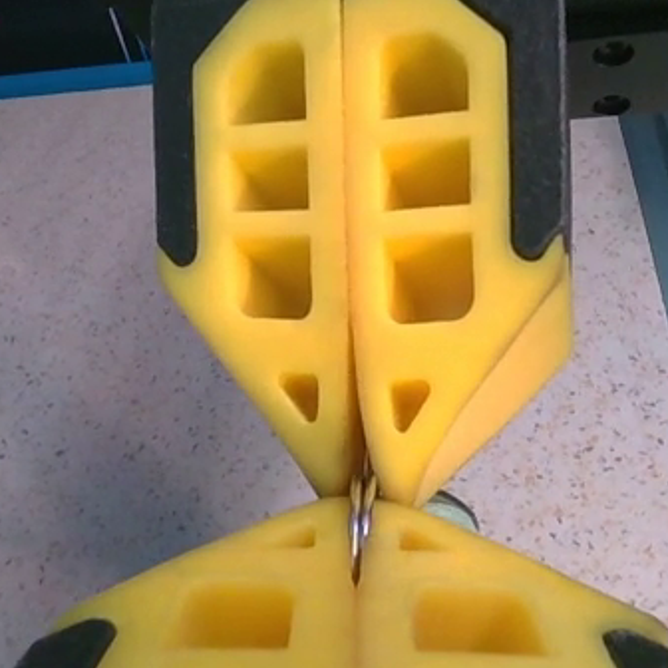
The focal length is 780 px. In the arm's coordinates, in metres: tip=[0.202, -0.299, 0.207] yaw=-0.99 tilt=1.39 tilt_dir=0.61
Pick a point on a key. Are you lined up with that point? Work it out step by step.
Key: pixel (360, 517)
Spot straight below the gripper: (358, 545)
Offset right in the picture ≈ 0.002 m
Offset up in the picture ≈ -0.002 m
Picture right, in the arm's axes = (cos(yaw), sin(yaw)) = (cos(-0.99), sin(-0.99)) = (0.549, -0.836)
Picture up, in the arm's axes = (-sin(yaw), cos(yaw)) = (0.836, 0.549)
Move = offset right · picture right + offset up · picture up = 0.002 · (0.549, -0.836) + (-0.002) · (0.836, 0.549) = (-0.001, -0.003) m
New position = tip + move = (0.202, -0.299) + (-0.001, -0.003) = (0.201, -0.302) m
Distance to move = √((-0.001)² + (-0.003)²) = 0.003 m
Lined up (within 0.02 m)? 0.003 < 0.02, so yes
